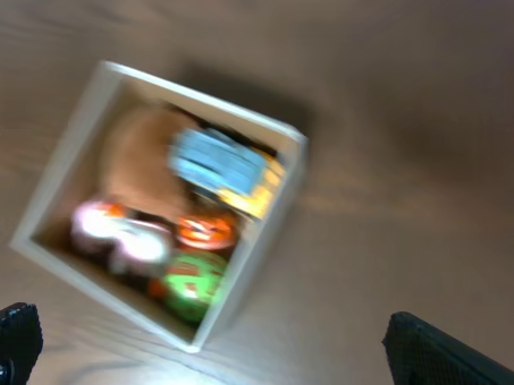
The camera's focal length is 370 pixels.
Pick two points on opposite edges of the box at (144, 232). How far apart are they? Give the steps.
Actual size ~ 19.3 cm
Endpoints: (108, 306), (212, 98)
Apparent size = sqrt((212 - 108)**2 + (306 - 98)**2) = 233 px
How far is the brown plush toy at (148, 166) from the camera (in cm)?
35.2
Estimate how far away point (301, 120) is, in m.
0.394
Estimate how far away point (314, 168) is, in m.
0.381
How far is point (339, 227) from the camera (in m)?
0.363
